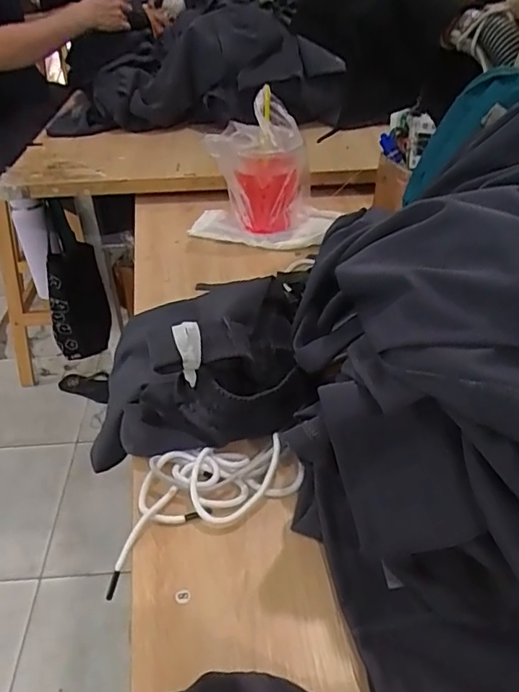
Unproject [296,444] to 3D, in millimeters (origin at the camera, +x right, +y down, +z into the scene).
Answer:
(26, 71, 397)

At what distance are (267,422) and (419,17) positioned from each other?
617 mm

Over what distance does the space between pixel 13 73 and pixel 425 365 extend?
1148mm

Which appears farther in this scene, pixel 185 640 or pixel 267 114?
pixel 267 114

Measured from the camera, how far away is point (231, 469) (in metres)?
0.510

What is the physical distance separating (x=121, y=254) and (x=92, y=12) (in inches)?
21.39

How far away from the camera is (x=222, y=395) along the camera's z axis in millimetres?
504

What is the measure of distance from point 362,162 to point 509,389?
0.872 metres

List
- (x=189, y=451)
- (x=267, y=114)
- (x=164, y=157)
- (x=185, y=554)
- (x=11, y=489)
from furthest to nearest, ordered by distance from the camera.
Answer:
(x=11, y=489) → (x=164, y=157) → (x=267, y=114) → (x=189, y=451) → (x=185, y=554)

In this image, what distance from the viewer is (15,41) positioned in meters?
1.148

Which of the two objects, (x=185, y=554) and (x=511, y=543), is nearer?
(x=511, y=543)

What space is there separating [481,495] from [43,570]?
1156 mm

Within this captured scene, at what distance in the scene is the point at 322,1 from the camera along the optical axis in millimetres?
667

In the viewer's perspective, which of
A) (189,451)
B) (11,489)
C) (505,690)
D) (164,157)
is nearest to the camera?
(505,690)

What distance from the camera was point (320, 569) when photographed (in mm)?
439

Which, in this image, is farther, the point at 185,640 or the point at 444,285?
the point at 185,640

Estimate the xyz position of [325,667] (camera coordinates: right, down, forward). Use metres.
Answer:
(0.046, 0.222, 0.382)

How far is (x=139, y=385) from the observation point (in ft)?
1.915

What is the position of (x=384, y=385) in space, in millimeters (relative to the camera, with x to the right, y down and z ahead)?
(82, 26, 363)

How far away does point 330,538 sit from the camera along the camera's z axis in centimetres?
45.3

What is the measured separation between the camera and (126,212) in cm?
108.6

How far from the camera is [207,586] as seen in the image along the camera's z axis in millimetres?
437

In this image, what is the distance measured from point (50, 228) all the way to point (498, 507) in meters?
1.128
